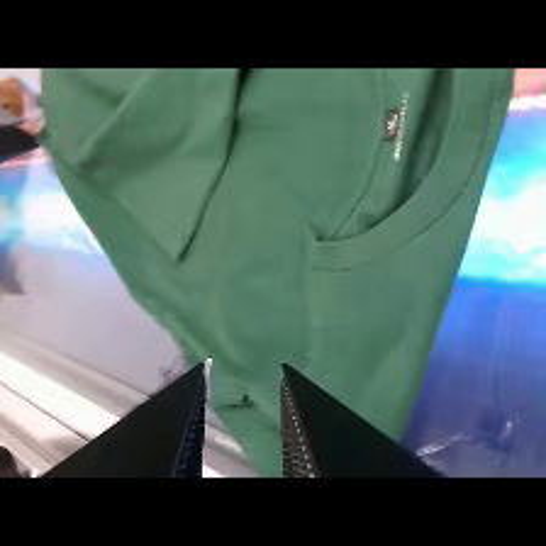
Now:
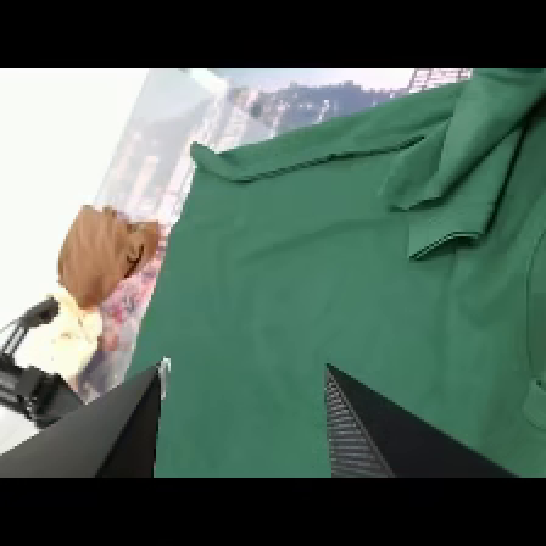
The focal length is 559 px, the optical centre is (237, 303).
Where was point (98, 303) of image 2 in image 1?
out of view
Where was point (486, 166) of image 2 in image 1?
out of view
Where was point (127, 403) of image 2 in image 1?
on the gripper
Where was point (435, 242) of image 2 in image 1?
out of view
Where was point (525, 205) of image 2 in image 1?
out of view
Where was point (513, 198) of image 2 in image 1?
out of view
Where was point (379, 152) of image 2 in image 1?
out of view
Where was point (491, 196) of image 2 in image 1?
out of view
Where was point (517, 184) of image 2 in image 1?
out of view
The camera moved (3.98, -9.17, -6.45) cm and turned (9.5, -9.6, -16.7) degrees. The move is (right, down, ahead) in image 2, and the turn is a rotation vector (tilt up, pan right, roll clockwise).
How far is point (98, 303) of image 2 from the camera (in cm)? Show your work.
Match in image 1: out of view, so can't triangulate
Estimated depth: about 95.8 cm
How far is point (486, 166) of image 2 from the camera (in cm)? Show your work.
Match in image 1: out of view, so can't triangulate
Estimated depth: about 35.4 cm
